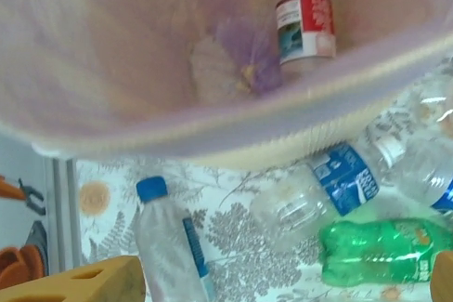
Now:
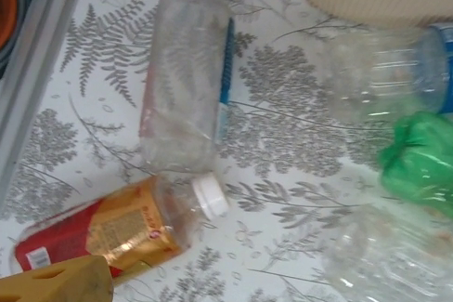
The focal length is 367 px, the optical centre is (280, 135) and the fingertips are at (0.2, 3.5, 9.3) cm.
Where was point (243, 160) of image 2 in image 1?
[235, 298]
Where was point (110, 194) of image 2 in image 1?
out of view
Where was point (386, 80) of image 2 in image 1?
[296, 218]
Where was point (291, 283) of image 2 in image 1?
out of view
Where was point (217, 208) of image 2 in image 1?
out of view
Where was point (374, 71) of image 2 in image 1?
[286, 214]
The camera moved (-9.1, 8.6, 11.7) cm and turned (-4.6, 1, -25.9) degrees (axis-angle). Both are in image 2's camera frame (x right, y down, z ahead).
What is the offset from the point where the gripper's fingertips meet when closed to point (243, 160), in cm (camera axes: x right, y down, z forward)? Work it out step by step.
In image 1: (235, 298)
Lens distortion: small
Corrected for the turn = (235, 298) rotated by (4.6, -1, 25.9) degrees = (171, 229)
Shift in x = 171 - 243 = -72 px
Pixels from centre = 171 - 280 = -109 px
Depth = (focal length * move right - pixels from centre * move ahead) / shift = (367 * (-9.1) - (-109) * 11.7) / (-72) = (-3339.7 - (-1275.3)) / (-72) = -2064.4 / (-72) = 28.7 cm
Right of the camera = (x - centre x) * depth / focal length = (243 - 280) * 28.7 / 367 = -2.9 cm
Down from the camera = (y - centre y) * depth / focal length = (160 - 135) * 28.7 / 367 = 2.0 cm
From the fingertips = (right, down, depth) - fingertips = (-2.9, 2.0, 28.7) - (0.2, 3.5, 9.3) = (-3.1, -1.5, 19.4) cm
Between the fingers? no
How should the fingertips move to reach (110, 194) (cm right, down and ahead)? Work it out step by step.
In image 1: out of view, so can't triangulate
Depth by eye: about 24.0 cm
Right of the camera = (x - centre x) * depth / focal length = (110 - 280) * 24.0 / 367 = -11.1 cm
Down from the camera = (y - centre y) * depth / focal length = (194 - 135) * 24.0 / 367 = 3.9 cm
From the fingertips = (right, down, depth) - fingertips = (-11.1, 3.9, 24.0) - (0.2, 3.5, 9.3) = (-11.3, 0.4, 14.7) cm
Between the fingers? no
